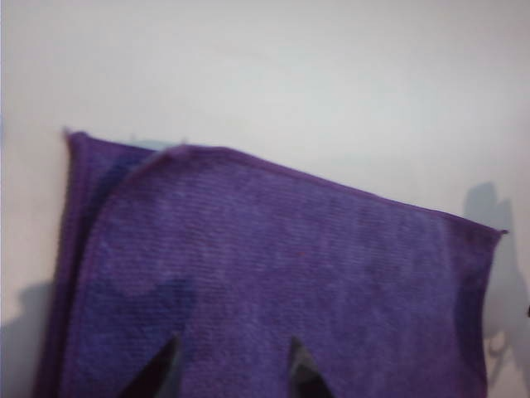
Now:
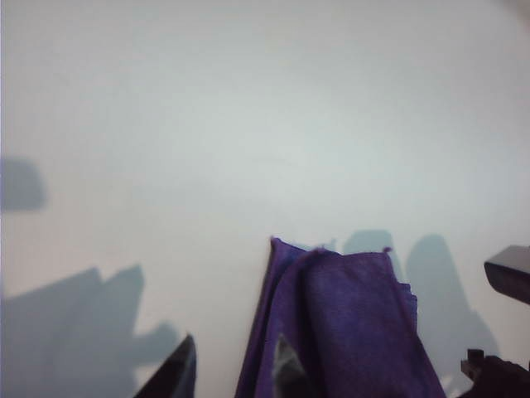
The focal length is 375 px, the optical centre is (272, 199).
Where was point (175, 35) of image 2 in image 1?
out of view
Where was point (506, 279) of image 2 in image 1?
moved
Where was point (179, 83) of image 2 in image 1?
out of view
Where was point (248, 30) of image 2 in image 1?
out of view
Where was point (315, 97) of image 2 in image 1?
out of view
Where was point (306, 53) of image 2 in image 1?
out of view
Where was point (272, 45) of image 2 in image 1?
out of view
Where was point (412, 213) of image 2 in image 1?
[416, 142]
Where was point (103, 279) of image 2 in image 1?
out of view
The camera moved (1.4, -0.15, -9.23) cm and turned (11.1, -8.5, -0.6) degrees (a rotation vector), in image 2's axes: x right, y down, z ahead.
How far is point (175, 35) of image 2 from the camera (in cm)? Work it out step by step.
In image 1: out of view, so can't triangulate
Depth ≈ 24.7 cm
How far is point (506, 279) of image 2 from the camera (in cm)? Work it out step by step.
In image 1: it moved, so can't triangulate
Depth ≈ 21.8 cm
